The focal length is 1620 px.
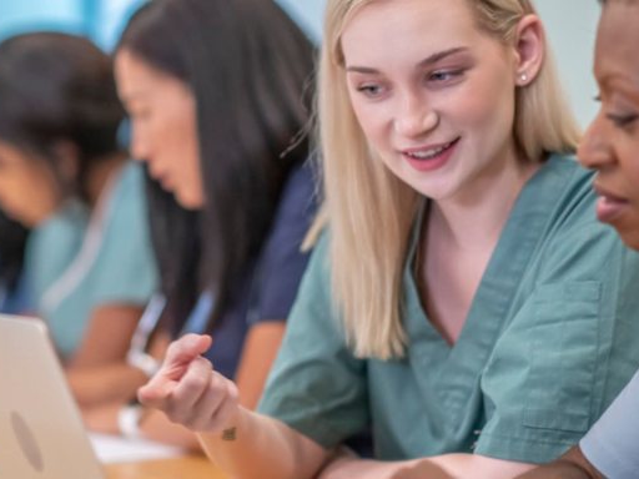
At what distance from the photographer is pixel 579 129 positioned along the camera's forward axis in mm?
1677

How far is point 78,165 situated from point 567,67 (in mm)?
1118

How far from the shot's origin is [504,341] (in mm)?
1548

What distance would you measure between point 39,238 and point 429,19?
1833 millimetres

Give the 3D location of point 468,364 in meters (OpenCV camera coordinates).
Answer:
(0.15, 0.13, 1.65)

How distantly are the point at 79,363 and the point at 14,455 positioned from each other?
4.15 feet

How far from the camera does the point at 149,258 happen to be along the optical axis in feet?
8.82

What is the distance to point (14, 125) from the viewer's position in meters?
2.82

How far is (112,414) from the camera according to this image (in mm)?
2321

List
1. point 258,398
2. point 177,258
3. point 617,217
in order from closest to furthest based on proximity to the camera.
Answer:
point 617,217, point 258,398, point 177,258

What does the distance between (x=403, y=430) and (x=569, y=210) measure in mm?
308

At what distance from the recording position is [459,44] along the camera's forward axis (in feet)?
5.04

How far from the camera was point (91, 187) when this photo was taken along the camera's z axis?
291 centimetres

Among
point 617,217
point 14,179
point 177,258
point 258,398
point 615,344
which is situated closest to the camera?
point 617,217

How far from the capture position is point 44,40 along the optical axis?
2.86 m

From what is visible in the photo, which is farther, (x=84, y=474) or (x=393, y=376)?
(x=393, y=376)

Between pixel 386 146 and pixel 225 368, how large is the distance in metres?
0.72

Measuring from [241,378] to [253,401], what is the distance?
7cm

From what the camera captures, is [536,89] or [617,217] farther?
[536,89]

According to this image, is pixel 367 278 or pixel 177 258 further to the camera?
pixel 177 258

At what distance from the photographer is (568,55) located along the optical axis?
6.65ft

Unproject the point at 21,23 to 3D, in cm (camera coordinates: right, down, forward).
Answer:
(-107, -78, 577)

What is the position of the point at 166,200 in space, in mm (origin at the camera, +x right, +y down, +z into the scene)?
(-225, -58, 2383)
